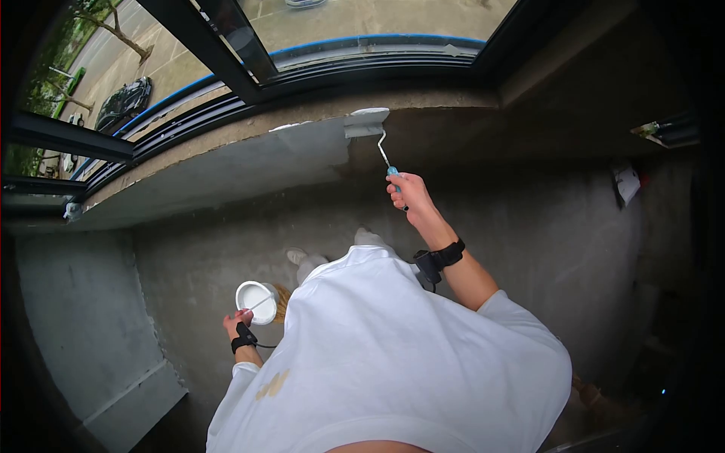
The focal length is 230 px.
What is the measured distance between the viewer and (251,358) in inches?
18.20

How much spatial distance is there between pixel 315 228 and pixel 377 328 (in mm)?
1465

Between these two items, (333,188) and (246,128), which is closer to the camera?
(246,128)

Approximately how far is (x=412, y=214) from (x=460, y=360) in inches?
12.17

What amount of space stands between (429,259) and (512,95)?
55.9 centimetres

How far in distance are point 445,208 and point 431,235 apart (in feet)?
4.995

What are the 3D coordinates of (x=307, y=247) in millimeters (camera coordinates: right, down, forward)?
(-350, 226, 1671)

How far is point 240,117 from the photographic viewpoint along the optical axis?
0.542 m

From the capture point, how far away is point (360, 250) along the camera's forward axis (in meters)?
0.633

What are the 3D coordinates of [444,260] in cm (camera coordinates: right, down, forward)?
(17.4, 8.6, 42.2)

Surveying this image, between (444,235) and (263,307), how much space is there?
0.754 metres

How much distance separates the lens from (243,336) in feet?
1.659

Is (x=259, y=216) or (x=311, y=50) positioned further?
(x=259, y=216)

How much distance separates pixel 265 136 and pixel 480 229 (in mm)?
1791

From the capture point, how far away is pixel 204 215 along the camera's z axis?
5.643ft

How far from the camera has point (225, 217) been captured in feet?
5.685

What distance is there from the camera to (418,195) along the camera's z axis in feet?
1.443

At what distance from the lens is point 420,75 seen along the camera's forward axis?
520 millimetres

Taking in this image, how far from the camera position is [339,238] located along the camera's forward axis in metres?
1.672

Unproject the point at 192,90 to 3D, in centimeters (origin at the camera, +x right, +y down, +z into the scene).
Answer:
(-57.9, -45.2, 58.3)
